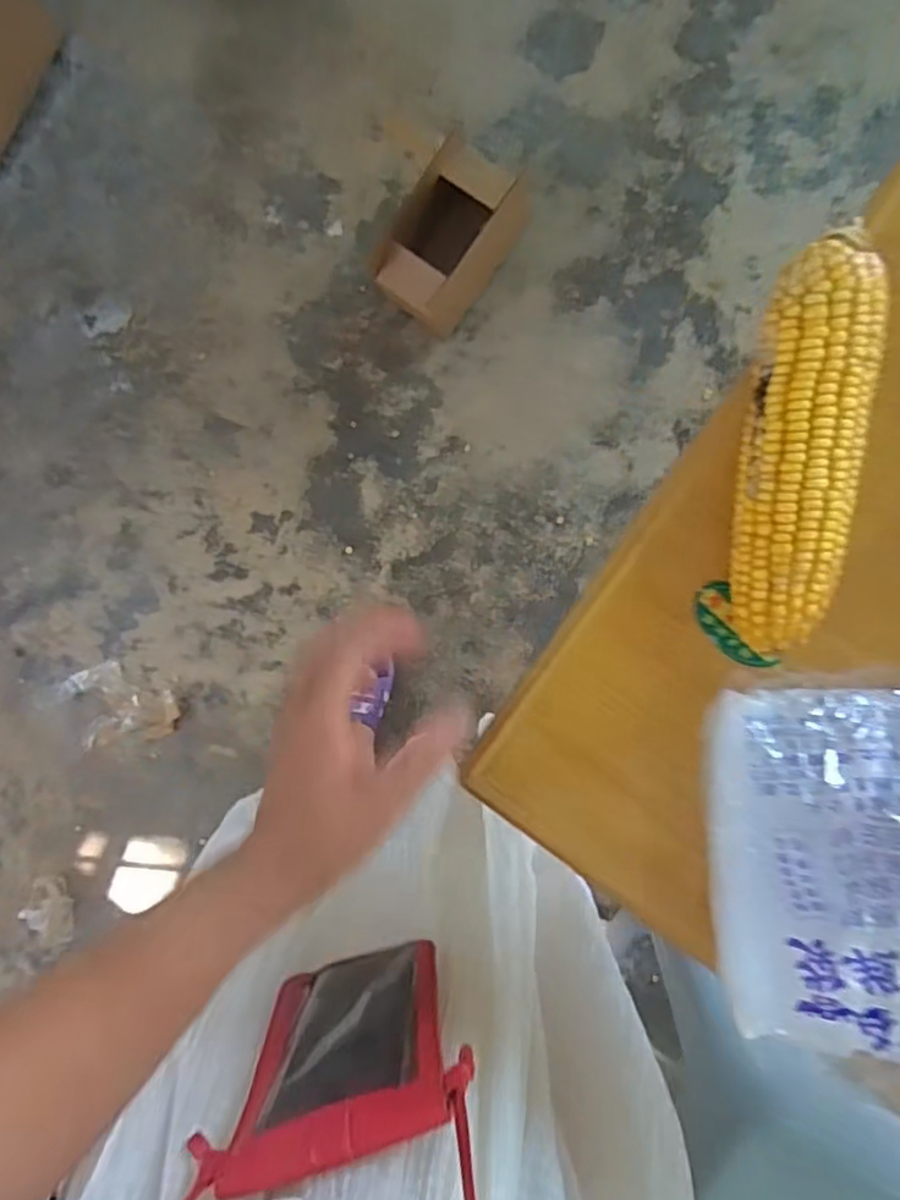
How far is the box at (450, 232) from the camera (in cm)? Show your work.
Edges: (500, 165), (403, 311)
Real size ≈ 23.7 cm
Apparent size = √((500 - 403)² + (311 - 165)²) = 175 px
Focal length ≈ 720 px
Depth = focal length · real size / apparent size = 720 · 23.7 / 175 = 97.5 cm
